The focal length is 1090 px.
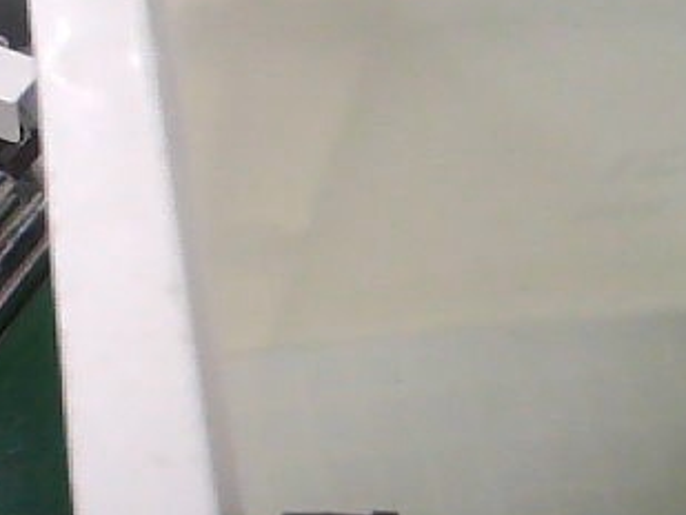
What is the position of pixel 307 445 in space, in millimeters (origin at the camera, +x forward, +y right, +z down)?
(344, -11, 59)

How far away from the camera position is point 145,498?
99mm

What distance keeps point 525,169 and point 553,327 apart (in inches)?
3.52

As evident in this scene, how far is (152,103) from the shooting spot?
129 mm

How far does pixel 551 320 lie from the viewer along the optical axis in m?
0.38

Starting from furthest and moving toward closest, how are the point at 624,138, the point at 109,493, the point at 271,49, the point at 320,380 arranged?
the point at 320,380 > the point at 624,138 > the point at 271,49 > the point at 109,493

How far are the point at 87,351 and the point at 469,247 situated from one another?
22.6 cm

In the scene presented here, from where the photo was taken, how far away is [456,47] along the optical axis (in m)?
0.28

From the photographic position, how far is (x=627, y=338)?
0.38m

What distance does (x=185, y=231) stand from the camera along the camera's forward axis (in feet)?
0.40

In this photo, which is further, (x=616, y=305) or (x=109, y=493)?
(x=616, y=305)

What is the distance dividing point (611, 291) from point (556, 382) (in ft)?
0.11

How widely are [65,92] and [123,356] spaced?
0.121 feet

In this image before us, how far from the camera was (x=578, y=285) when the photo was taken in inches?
14.15

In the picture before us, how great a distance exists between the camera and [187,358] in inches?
4.40

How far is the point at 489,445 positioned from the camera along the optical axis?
1.171 ft

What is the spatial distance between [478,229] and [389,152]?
44 mm

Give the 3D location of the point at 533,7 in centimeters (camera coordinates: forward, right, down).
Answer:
(27.3, 4.4, -5.9)

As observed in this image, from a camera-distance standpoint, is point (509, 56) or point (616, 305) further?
point (616, 305)

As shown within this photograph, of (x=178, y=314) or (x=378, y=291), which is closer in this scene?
(x=178, y=314)

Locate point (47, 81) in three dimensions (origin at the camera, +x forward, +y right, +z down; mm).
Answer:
(130, -36, -22)

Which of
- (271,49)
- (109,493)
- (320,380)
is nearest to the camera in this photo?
(109,493)
